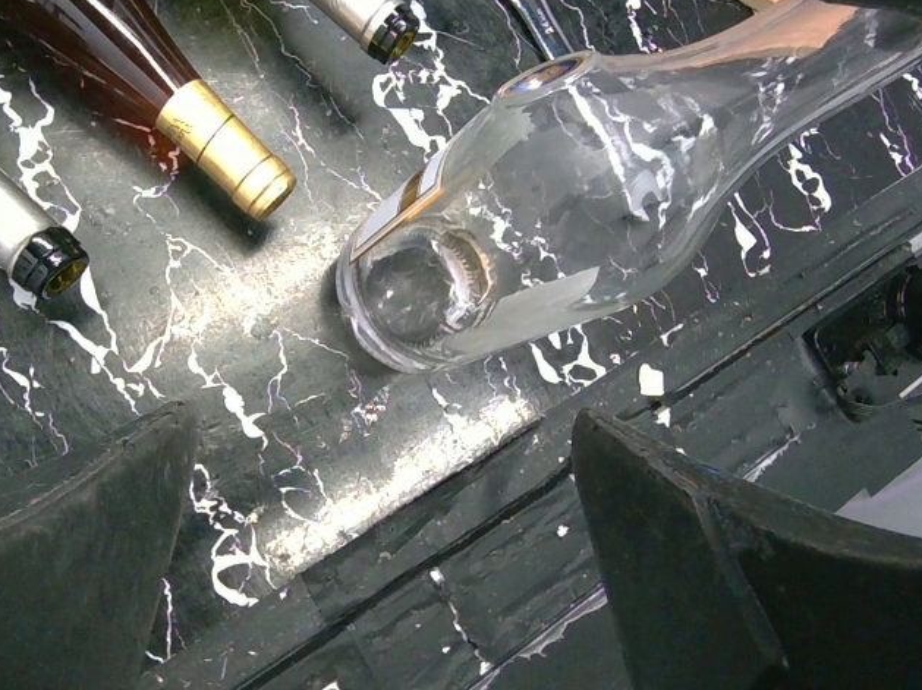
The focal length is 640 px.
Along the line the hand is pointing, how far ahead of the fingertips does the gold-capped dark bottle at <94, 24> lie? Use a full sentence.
The axial distance from the jaws to the gold-capped dark bottle at <94, 24> is 197mm.

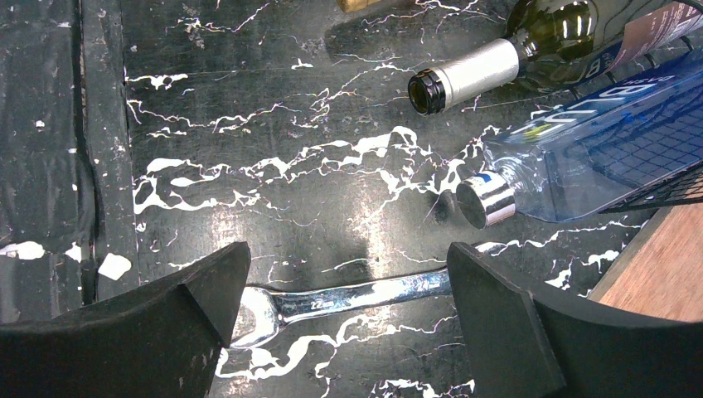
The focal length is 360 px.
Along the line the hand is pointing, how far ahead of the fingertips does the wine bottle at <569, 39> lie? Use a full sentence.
The axial distance from the jaws to the wine bottle at <569, 39> is 144mm.

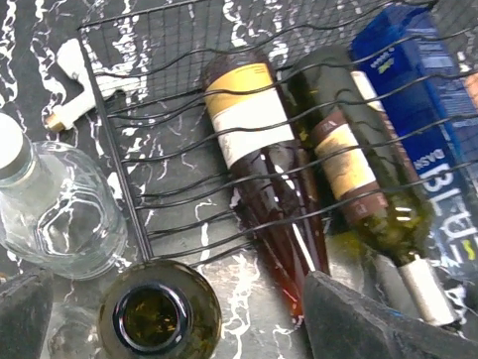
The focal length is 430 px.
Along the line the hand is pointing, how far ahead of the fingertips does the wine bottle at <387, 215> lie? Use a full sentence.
The axial distance from the jaws to the wine bottle at <387, 215> is 171mm.

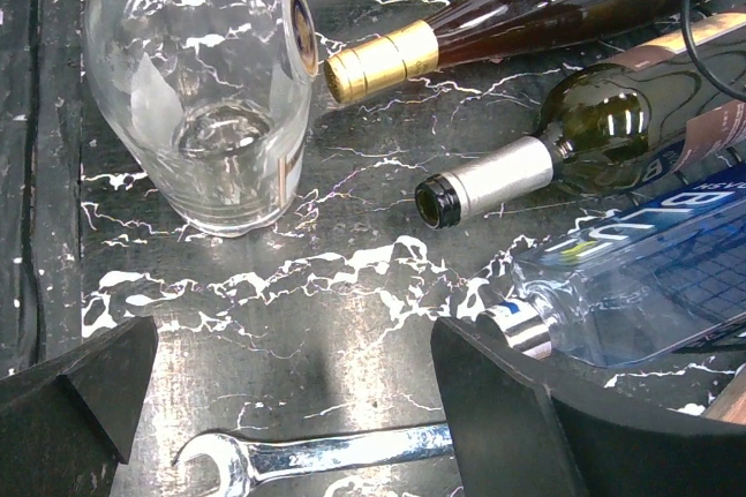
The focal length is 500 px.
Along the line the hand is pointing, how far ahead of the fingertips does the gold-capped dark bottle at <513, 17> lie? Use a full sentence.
The axial distance from the jaws to the gold-capped dark bottle at <513, 17> is 214mm.

